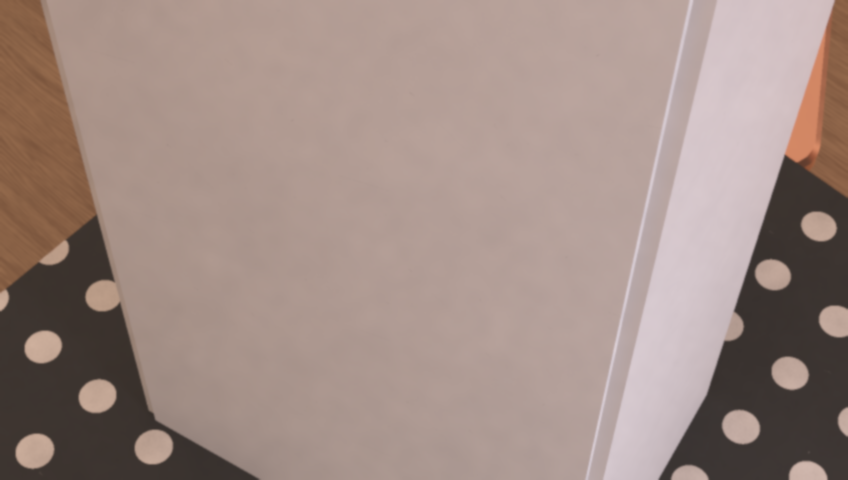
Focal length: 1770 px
> hey which is further back, the spot at column 270, row 243 or the spot at column 70, row 140
[a] the spot at column 270, row 243
[b] the spot at column 70, row 140
[b]
> Say the depth of the spot at column 86, row 232.
[a] 223.5 inches
[b] 48.6 inches
[c] 104.2 inches
[d] 479.4 inches
[b]
> Estimate depth: the spot at column 301, row 457.
[a] 20.4 inches
[b] 86.3 inches
[c] 41.9 inches
[d] 9.9 inches
[c]
> In terms of distance to the camera, which is greater: the spot at column 85, row 106 or the spot at column 110, row 332?
[a] the spot at column 85, row 106
[b] the spot at column 110, row 332
[b]
> How far back from the lens is the spot at column 63, row 123?
[a] 42.6 inches
[b] 90.7 inches
[b]
